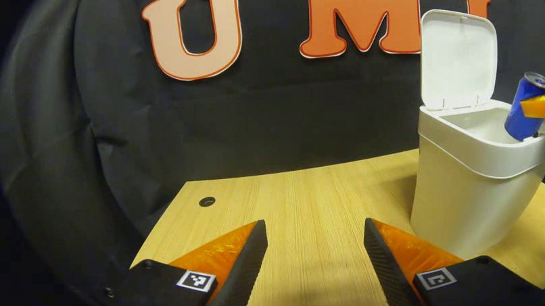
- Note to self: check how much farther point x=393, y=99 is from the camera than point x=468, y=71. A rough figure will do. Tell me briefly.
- Taking point x=468, y=71 as the reference, point x=393, y=99 is farther away by 11 inches.
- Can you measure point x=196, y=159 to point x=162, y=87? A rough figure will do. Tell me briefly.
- The direct distance between point x=196, y=159 and point x=162, y=87 works out to 10 inches.
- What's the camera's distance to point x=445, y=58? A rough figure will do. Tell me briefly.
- Point x=445, y=58 sits 9 inches from the camera.
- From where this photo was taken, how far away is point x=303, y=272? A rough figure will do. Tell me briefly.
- Point x=303, y=272 appears at a camera distance of 15 inches.
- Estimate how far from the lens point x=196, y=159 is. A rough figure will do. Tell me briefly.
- Seen from the camera, point x=196, y=159 lies at a depth of 25 inches.
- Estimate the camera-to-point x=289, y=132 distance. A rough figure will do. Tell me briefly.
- From the viewpoint of this photo, point x=289, y=132 is 23 inches away.
